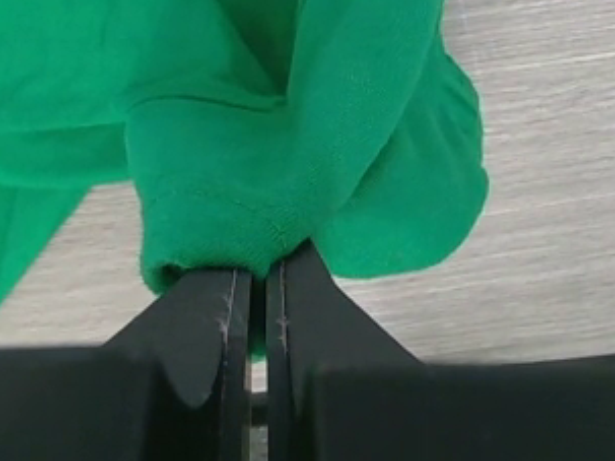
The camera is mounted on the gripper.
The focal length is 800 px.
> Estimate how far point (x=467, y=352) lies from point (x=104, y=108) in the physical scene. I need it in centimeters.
About 22.2 centimeters.
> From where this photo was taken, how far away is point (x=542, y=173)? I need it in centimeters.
39.4 centimeters or so.
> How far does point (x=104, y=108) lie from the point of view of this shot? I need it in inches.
13.5 inches from the camera.
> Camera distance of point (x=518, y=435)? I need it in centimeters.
3.4 centimeters from the camera.
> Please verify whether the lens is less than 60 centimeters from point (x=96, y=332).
Yes
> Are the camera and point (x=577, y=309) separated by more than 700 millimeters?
No
